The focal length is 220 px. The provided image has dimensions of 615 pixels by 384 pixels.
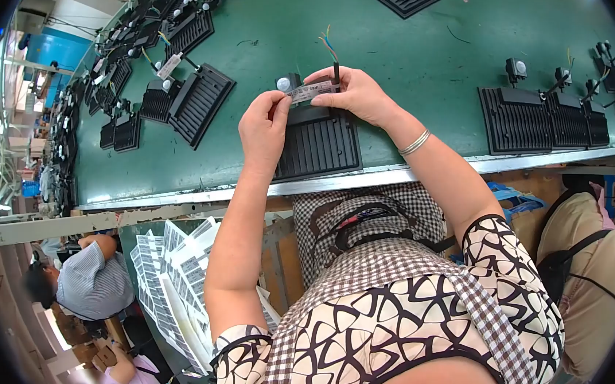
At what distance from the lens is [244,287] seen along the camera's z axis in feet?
0.983

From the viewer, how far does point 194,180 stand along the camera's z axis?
47.8 cm

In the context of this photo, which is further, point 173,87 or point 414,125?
point 173,87

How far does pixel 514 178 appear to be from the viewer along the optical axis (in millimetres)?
839

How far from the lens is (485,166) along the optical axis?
0.981ft

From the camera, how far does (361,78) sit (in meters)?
0.275

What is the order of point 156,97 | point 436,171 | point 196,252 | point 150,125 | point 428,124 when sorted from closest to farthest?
point 436,171
point 428,124
point 196,252
point 156,97
point 150,125

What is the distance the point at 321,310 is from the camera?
0.698 ft

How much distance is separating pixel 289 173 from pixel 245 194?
10.4 cm

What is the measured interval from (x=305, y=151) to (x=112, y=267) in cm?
105.9

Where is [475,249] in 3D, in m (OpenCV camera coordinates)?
(0.215, 0.077, 0.221)

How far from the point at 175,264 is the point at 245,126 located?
0.408m

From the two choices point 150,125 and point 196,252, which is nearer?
point 196,252

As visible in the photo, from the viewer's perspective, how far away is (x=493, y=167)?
291 millimetres

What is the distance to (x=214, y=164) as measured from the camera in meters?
0.458

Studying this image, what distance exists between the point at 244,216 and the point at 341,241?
0.212m

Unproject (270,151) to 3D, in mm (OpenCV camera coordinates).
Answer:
(-51, -55, 302)

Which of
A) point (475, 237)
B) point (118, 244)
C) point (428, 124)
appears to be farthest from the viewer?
point (118, 244)

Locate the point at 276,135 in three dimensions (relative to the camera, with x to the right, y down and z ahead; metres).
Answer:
(-0.043, -0.078, 0.299)

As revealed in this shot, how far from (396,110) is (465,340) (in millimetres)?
283

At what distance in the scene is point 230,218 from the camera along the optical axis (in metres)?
0.306

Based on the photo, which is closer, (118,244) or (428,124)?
(428,124)

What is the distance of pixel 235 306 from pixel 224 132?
1.136 feet
